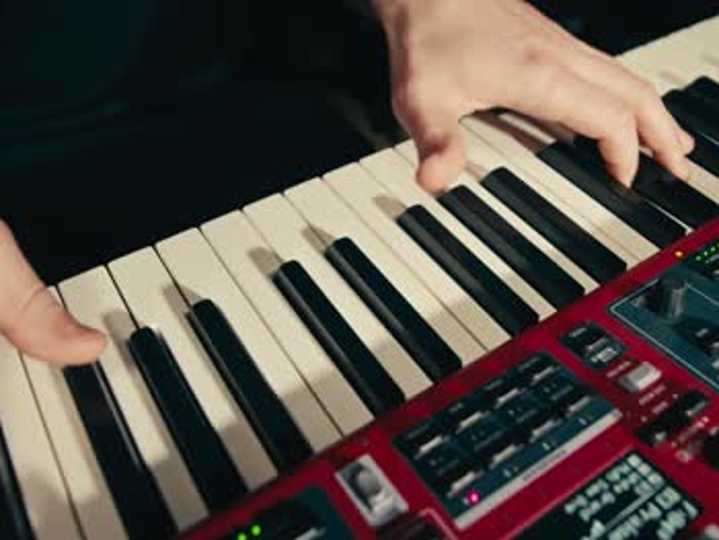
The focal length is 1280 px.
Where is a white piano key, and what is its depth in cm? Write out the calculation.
Position in the image: (134, 391)
Endpoints: (83, 274), (192, 524)
Size in pixels = √((192 − 83)² + (524 − 274)²) = 273 px
True size ≈ 12.9 cm
Depth = focal length × true size / size in pixels = 1280 × 12.9 / 273 = 60.5 cm
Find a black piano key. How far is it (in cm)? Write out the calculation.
Position in the image: (187, 421)
Endpoints: (138, 329), (229, 504)
Size in pixels = √((229 − 138)² + (504 − 329)²) = 197 px
True size ≈ 9.0 cm
Depth = focal length × true size / size in pixels = 1280 × 9.0 / 197 = 58.5 cm
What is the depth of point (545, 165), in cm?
73.8
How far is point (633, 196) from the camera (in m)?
0.716
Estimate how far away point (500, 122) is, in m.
0.772
